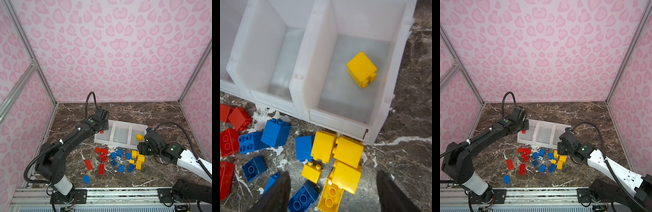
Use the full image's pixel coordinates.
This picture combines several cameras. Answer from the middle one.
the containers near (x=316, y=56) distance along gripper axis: 12.8cm.
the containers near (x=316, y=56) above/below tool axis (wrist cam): Up by 7.1cm.
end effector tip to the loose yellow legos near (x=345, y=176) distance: 10.2cm.
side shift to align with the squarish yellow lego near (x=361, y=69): Right by 4.8cm.
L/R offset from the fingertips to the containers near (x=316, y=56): Left by 2.2cm.
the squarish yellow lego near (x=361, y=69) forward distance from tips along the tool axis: 13.5cm.
